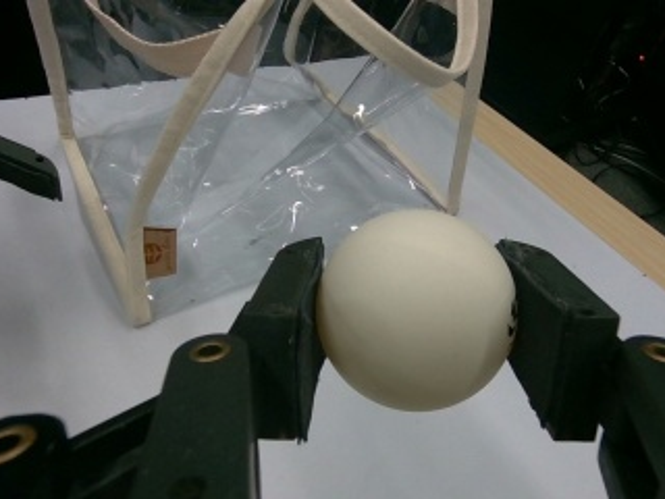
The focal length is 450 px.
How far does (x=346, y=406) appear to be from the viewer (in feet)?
0.814

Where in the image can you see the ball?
(416, 308)

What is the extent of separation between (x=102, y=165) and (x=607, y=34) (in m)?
1.700

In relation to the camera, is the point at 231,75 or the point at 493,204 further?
the point at 493,204

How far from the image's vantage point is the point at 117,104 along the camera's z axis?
0.427m

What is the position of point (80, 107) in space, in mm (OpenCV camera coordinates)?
(-219, -124, 413)

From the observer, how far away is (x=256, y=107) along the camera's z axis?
17.62 inches

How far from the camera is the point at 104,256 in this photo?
302mm

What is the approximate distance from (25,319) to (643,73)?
1977 mm

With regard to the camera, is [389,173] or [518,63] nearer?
[389,173]

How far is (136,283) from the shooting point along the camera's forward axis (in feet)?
0.859

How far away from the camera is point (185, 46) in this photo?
22.6 centimetres

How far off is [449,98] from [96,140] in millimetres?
357

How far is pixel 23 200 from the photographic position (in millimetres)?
336

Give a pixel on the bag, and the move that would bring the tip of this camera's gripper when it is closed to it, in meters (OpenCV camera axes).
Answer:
(267, 156), offset (-0.075, -0.087, 0.287)

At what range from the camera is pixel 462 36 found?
207 mm

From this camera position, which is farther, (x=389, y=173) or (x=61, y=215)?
(x=389, y=173)

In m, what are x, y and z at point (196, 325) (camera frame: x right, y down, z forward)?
(-0.080, 0.045, 0.277)

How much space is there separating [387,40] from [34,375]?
0.241 metres
